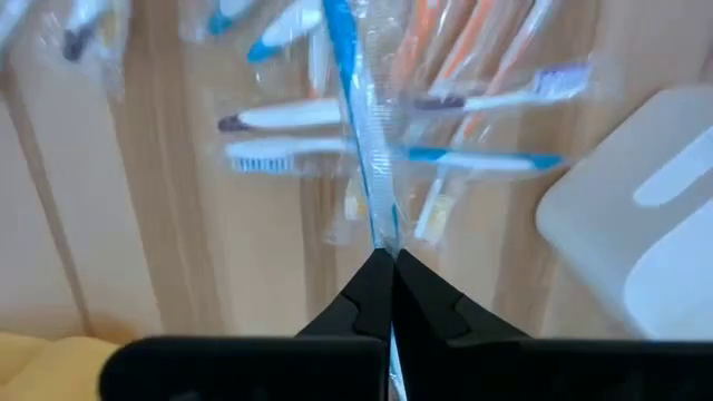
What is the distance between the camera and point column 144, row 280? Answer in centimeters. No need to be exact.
In camera coordinates, point column 144, row 280 has a depth of 21 cm.
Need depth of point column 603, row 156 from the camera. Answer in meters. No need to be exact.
Looking through the camera, point column 603, row 156 is about 0.21 m away.
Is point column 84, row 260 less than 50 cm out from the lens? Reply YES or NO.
YES
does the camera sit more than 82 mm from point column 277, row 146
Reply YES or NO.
YES
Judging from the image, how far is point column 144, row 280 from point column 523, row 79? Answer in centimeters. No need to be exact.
distance from point column 144, row 280 to point column 523, row 79 is roughly 24 cm
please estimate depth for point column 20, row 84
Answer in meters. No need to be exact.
The camera is separated from point column 20, row 84 by 0.16 m.
